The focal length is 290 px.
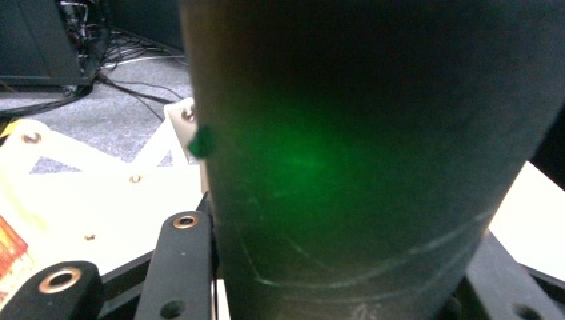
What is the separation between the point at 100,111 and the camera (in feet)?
4.37

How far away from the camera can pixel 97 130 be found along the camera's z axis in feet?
4.08

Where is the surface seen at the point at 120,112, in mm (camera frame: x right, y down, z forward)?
(-756, -223, 1347)

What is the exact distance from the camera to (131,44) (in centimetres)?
183.2

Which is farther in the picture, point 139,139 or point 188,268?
point 139,139

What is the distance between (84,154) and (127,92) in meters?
1.52

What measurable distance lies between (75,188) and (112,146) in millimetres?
1032

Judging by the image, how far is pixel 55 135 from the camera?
14.4 centimetres

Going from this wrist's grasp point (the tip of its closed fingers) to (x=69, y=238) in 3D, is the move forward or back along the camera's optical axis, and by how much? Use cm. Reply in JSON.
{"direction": "forward", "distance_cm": 8.4}

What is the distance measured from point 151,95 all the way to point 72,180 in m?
1.32

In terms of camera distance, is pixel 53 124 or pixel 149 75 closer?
pixel 53 124

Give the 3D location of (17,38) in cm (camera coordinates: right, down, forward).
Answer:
(-105.9, -49.0, 115.4)

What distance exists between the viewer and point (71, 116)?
1277mm

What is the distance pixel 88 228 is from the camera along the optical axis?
0.20m

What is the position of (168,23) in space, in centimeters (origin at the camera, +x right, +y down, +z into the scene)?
(-63.6, -76.6, 160.9)

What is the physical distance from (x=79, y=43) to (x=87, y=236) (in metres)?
1.65

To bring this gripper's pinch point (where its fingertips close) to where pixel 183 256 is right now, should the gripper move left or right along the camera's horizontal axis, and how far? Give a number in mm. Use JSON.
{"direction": "left", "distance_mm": 32}

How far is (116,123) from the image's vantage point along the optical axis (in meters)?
1.29

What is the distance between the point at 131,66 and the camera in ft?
5.45

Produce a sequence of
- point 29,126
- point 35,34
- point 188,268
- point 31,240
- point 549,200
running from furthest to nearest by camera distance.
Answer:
1. point 35,34
2. point 549,200
3. point 31,240
4. point 29,126
5. point 188,268

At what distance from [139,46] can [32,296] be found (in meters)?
2.12

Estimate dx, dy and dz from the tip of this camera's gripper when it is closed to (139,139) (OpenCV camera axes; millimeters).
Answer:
(-623, -97, 1123)

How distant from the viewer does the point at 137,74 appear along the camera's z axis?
160.8 centimetres

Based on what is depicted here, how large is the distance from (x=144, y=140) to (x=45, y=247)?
116.2 centimetres

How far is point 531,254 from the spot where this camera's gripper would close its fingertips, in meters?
0.34

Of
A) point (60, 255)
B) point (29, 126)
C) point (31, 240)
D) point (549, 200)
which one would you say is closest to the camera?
point (29, 126)

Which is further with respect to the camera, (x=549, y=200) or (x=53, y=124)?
(x=53, y=124)
